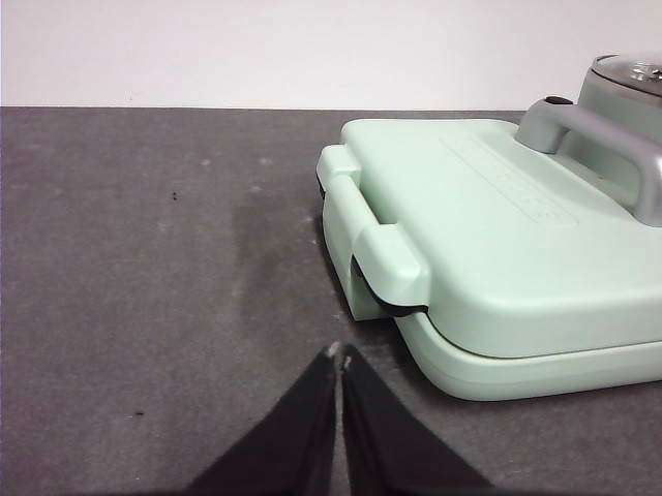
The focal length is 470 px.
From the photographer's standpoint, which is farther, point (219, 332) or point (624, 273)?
point (219, 332)

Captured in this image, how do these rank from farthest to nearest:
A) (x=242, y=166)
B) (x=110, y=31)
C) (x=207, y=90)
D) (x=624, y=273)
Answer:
1. (x=207, y=90)
2. (x=110, y=31)
3. (x=242, y=166)
4. (x=624, y=273)

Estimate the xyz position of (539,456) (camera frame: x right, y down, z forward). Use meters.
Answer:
(0.102, 0.106, 0.240)

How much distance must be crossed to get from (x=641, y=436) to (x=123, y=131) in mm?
583

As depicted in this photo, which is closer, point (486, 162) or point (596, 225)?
point (596, 225)

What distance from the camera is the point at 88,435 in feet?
0.762

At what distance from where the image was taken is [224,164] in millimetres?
514

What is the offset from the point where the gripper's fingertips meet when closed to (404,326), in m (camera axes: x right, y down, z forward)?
(0.036, 0.013, 0.136)

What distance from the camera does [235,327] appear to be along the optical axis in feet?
0.994

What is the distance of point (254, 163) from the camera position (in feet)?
1.714

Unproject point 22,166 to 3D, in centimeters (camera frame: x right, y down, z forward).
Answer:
(-31.7, -8.2, 47.2)

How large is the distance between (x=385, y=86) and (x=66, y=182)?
1.538 feet

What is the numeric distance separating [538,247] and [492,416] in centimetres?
9.6

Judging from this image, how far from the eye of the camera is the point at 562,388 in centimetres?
24.4

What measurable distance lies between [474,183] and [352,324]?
122 millimetres

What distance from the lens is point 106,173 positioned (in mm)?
474

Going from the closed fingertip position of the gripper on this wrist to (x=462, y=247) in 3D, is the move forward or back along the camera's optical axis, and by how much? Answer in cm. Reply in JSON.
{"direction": "forward", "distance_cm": 11.2}

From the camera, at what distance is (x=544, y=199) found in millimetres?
284

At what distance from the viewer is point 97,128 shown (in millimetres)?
576

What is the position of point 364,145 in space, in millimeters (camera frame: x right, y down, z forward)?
(20, -79, 356)

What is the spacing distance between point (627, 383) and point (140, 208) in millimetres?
389

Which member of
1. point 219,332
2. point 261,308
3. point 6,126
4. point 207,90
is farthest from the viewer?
point 207,90

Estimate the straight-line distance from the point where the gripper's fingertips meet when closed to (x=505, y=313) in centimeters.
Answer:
10.9

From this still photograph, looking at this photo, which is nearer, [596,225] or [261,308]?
[596,225]

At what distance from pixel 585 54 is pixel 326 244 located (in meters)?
0.666

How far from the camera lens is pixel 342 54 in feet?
2.246

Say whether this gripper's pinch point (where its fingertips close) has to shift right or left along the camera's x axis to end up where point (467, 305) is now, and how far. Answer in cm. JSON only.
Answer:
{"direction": "right", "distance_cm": 5.6}
